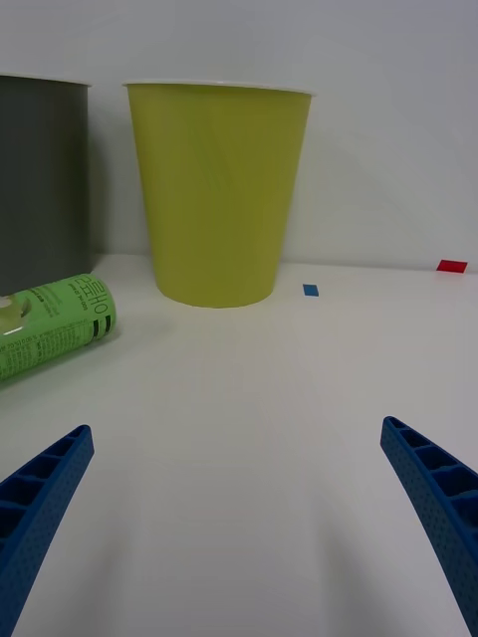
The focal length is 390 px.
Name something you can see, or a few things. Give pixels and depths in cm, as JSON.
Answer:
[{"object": "gray bin", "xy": [40, 179], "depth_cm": 41.4}, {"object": "green-labelled plastic bottle", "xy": [51, 324], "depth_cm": 31.9}, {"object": "light green bin", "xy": [217, 189], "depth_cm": 38.9}]

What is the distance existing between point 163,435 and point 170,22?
48.4 cm

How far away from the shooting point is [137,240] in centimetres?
61.2

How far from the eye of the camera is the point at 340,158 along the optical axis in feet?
1.779

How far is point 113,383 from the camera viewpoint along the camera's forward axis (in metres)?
0.327

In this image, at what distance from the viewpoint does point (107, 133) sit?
1.757 feet

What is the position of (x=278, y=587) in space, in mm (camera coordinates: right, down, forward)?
(20, 134, 193)

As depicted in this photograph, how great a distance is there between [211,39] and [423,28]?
25.6 centimetres

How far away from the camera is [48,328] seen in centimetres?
31.7

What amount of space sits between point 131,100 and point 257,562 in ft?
1.333

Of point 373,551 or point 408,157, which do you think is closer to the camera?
point 373,551

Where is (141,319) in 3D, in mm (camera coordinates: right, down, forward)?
(-105, 1, 428)

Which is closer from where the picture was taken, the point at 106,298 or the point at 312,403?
the point at 312,403

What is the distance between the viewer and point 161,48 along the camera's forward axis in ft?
1.580

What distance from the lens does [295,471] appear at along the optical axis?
0.258m

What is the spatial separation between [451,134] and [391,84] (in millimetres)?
110

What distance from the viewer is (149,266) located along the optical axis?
1.890 feet

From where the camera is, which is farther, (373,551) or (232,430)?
(232,430)
